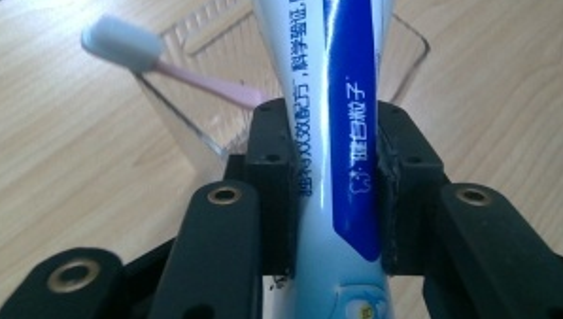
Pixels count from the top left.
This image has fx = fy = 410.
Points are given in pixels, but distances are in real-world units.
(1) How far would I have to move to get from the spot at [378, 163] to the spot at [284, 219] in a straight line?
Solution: The distance of the spot at [378, 163] from the spot at [284, 219] is about 0.024 m.
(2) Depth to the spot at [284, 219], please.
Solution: Seen from the camera, the spot at [284, 219] lies at a depth of 0.083 m.
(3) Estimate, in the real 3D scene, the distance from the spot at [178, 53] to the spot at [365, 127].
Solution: In the real scene, the spot at [178, 53] and the spot at [365, 127] are separated by 0.129 m, point to point.
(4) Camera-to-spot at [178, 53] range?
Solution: Looking through the camera, the spot at [178, 53] is about 0.190 m away.
